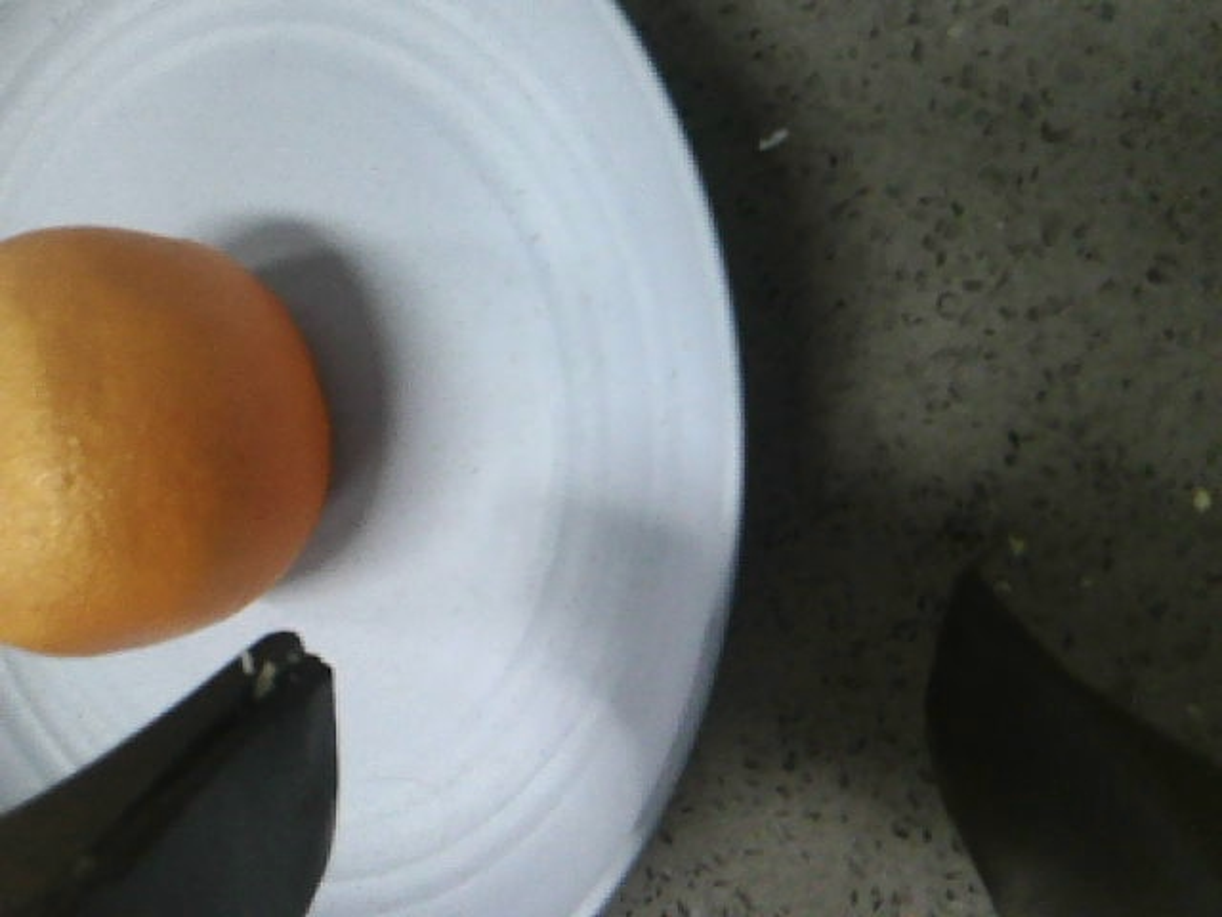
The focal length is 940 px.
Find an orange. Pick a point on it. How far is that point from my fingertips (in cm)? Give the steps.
Where the fingertips would meet: at (629, 694), depth: about 11.7 cm
Orange: at (167, 440), depth: about 14.1 cm
Ahead = object depth - fingertip depth = 14.1 - 11.7 = 2.4 cm
Right of the fingertips: about -6.8 cm
Down from the fingertips: about -3.1 cm
Total distance = sqrt(ahead^2 + right^2 + down^2) = sqrt(2.4^2 + (-6.8)^2 + (-3.1)^2) = 7.8 cm
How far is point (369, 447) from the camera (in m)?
0.187
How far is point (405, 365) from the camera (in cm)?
18.2
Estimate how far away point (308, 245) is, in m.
0.188
